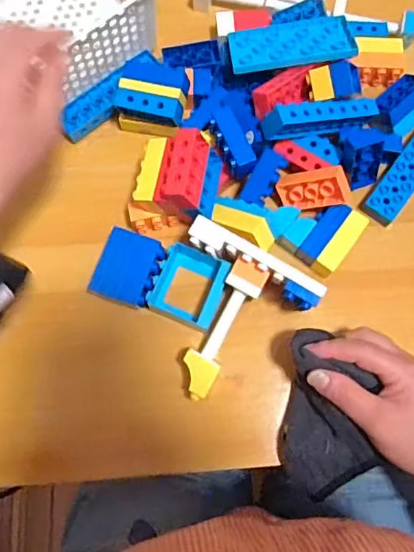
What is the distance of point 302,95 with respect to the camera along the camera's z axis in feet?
1.655

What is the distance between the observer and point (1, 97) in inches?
13.36

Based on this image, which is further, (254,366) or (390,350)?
(254,366)

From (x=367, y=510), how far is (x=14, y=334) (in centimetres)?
36.2

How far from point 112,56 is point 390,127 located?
30.0 centimetres

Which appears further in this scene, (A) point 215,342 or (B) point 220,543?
(A) point 215,342

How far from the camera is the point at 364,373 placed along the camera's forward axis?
43.1 centimetres

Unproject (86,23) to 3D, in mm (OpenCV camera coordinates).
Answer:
(-143, -299, 574)

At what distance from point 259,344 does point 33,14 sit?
1.513ft

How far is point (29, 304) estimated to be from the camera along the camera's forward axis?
1.679ft

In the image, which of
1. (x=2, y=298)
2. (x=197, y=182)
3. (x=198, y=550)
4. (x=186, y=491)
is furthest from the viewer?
(x=186, y=491)

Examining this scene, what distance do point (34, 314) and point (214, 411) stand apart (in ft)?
0.639

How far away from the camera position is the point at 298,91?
502 millimetres

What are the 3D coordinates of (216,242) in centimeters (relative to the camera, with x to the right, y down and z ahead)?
(0.9, -3.1, 45.4)

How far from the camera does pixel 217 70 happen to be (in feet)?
1.789

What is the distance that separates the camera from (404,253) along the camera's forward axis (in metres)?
0.528

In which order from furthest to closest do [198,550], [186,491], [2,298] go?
[186,491], [2,298], [198,550]

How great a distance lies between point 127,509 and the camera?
50.3 centimetres

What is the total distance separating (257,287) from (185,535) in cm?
20.3

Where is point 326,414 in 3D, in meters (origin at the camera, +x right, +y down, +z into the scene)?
(0.101, 0.114, 0.454)

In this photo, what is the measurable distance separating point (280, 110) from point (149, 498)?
1.227 ft

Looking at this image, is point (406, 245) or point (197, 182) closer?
point (197, 182)

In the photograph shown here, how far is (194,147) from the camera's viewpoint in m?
0.443
